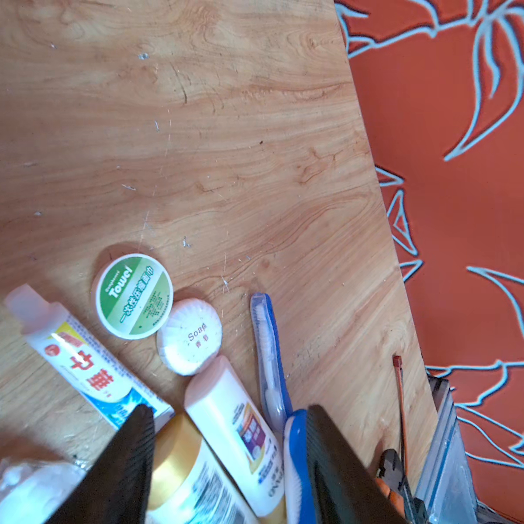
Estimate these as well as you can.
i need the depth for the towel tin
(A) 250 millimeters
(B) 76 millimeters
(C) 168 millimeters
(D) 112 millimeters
(C)
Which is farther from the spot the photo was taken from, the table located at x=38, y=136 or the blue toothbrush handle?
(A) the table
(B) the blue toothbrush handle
(B)
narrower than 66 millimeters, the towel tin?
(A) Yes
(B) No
(A)
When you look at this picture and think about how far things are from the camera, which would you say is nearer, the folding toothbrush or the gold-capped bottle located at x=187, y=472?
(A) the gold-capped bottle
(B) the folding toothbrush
(A)
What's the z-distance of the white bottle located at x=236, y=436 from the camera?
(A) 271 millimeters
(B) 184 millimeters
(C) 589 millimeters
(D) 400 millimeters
(B)
